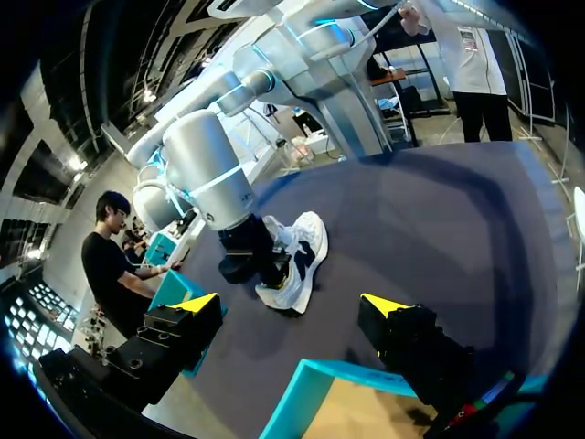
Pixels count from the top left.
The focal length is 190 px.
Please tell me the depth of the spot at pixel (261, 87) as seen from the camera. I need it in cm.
66.0 centimetres
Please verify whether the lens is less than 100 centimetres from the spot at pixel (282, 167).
no
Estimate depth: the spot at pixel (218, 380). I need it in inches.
15.6 inches
